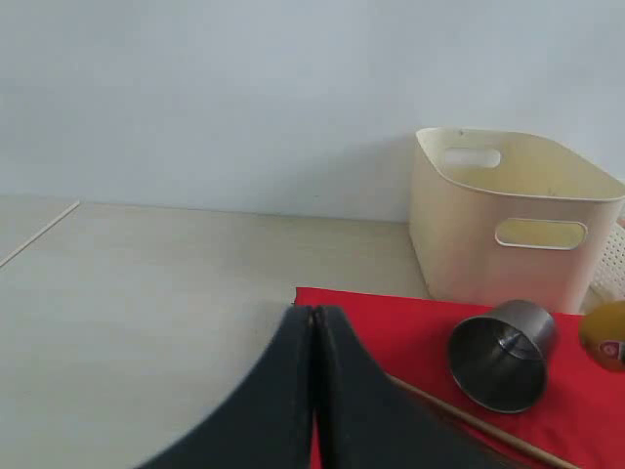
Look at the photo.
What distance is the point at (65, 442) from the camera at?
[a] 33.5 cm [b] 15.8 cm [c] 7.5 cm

[a] 33.5 cm

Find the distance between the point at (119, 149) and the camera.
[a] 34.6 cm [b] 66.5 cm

[b] 66.5 cm

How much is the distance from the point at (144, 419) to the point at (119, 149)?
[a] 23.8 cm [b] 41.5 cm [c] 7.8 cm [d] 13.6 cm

[b] 41.5 cm

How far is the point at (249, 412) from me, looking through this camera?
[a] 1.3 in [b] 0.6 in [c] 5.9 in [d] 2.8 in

[d] 2.8 in

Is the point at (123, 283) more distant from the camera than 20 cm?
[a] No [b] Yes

[b] Yes

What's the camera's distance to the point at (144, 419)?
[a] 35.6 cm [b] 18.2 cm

[a] 35.6 cm

